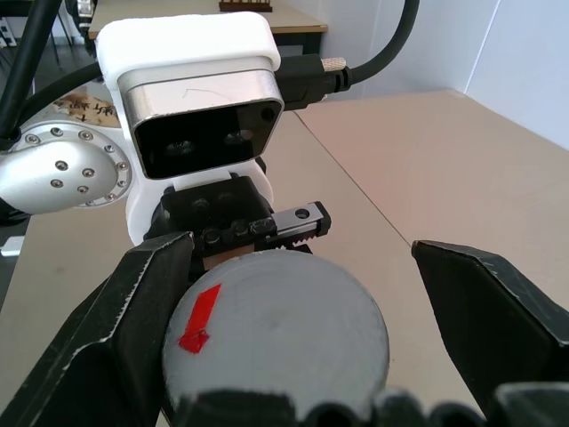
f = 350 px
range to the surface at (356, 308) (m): 0.078
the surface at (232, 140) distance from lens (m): 0.109
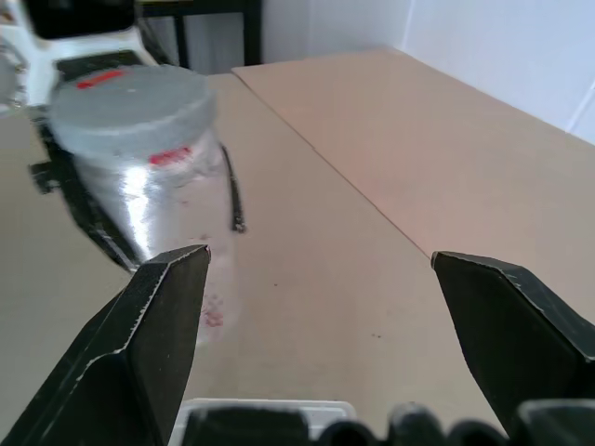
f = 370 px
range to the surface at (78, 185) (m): 0.138
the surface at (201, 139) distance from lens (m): 0.125
